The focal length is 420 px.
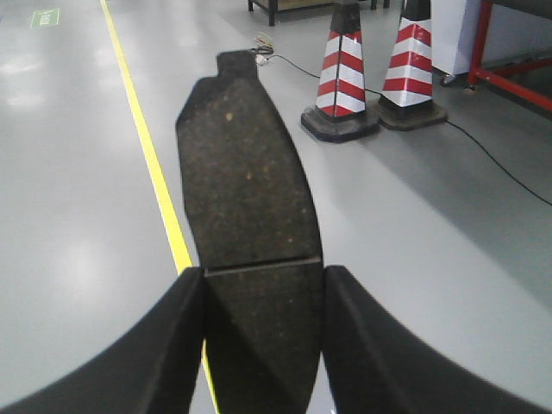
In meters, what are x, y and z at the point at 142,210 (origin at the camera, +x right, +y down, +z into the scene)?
(-0.508, 0.090, 1.774)

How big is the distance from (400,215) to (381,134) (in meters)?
0.640

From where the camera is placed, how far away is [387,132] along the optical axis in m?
2.218

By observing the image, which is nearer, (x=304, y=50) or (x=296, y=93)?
(x=296, y=93)

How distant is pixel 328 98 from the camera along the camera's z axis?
7.084 ft

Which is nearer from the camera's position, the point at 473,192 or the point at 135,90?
the point at 473,192

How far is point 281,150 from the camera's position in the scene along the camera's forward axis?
0.372ft

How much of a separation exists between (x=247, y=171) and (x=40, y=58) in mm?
3932

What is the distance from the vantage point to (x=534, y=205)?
1.683 metres

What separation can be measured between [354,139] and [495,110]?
840 mm

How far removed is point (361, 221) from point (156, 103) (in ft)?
5.117

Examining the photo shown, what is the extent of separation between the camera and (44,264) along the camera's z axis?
1.554m

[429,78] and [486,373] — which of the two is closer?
[486,373]

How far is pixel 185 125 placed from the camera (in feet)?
0.388

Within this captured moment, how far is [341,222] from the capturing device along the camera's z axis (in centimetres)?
167.1

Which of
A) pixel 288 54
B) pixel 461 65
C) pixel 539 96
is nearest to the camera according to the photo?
pixel 539 96

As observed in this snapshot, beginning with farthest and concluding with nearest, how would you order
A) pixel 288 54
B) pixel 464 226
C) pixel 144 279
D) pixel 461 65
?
pixel 288 54 → pixel 461 65 → pixel 464 226 → pixel 144 279

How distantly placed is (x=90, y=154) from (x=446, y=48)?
6.774ft

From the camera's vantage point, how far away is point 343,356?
0.099 meters

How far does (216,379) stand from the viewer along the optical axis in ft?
0.406

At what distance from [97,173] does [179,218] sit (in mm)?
576

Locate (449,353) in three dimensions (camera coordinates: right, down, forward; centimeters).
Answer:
(51.0, 45.6, 118.5)

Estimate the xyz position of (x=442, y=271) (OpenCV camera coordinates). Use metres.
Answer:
(0.597, 0.280, 1.445)
